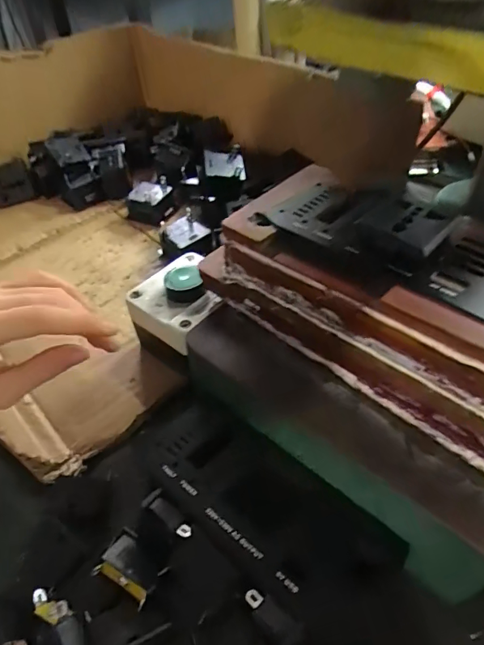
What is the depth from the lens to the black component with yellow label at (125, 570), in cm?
22.7
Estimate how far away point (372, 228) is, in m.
0.23
